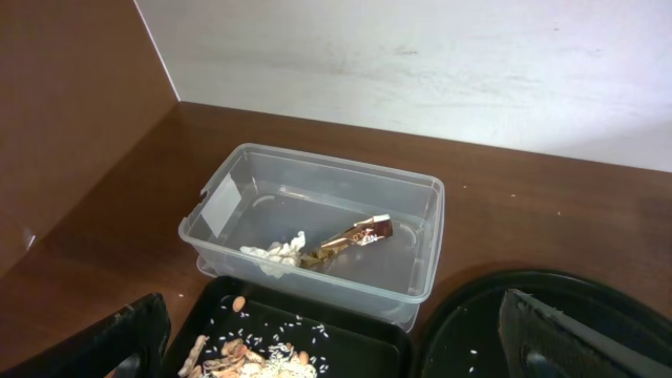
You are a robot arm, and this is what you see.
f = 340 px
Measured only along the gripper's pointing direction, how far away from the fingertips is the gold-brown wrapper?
Around 0.352 meters
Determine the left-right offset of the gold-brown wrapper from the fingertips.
0.049 meters right
